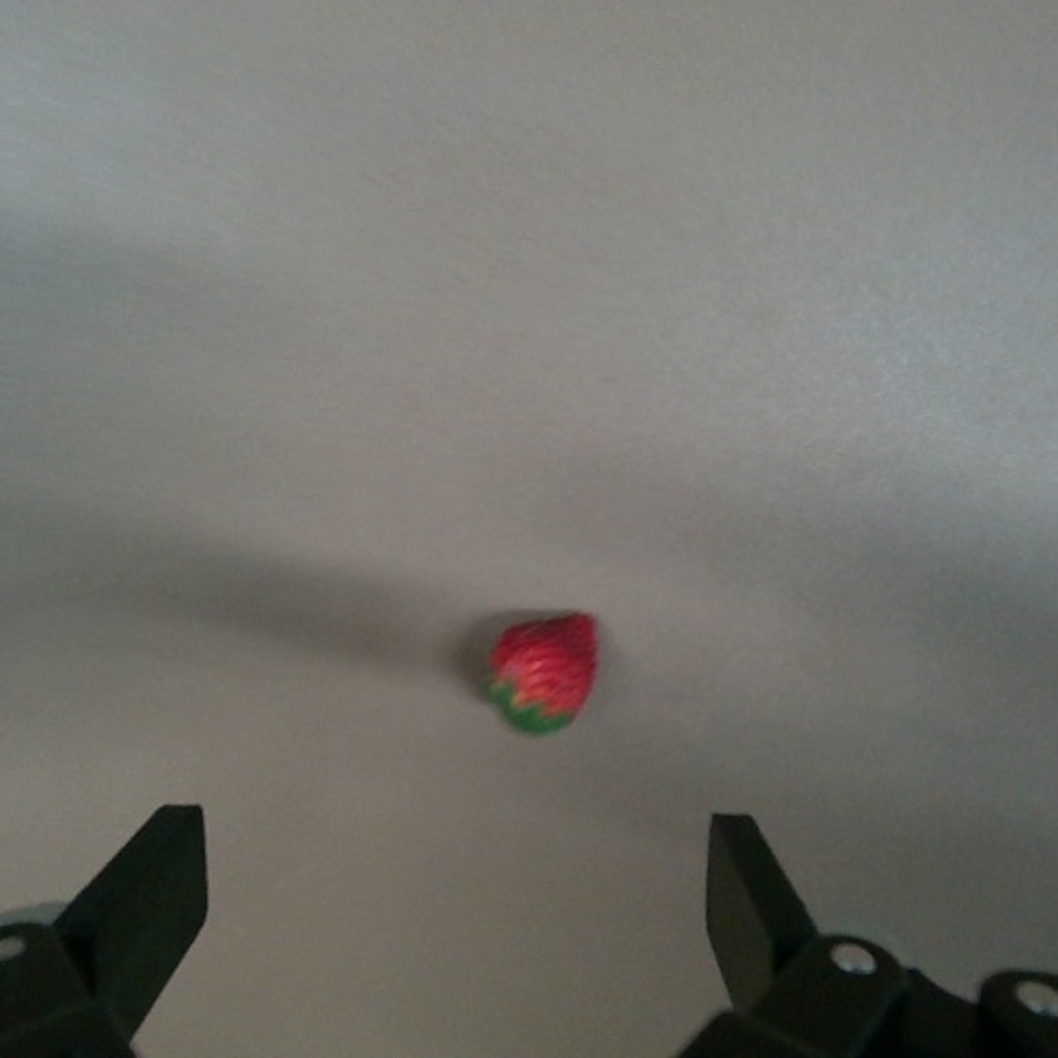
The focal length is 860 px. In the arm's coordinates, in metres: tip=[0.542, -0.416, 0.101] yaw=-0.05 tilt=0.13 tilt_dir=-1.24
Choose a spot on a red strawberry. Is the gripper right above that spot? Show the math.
Red strawberry: at (541, 660)
Where the gripper would land: (461, 677)
Offset right in the picture ≈ 0.023 m
Offset up in the picture ≈ 0.010 m
Picture right, in the arm's axes = (cos(yaw), sin(yaw)) = (cos(-0.05), sin(-0.05)) = (0.999, -0.050)
Picture up, in the arm's axes = (-sin(yaw), cos(yaw)) = (0.050, 0.999)
Move = offset right · picture right + offset up · picture up = 0.023 · (0.999, -0.050) + 0.010 · (0.050, 0.999) = (0.023, 0.009) m
New position = tip + move = (0.542, -0.416) + (0.023, 0.009) = (0.565, -0.407) m
Length of the move = √(0.023² + 0.009²) = 0.025 m
Lined up (within 0.02 m)? 0.025 ≥ 0.02, so no
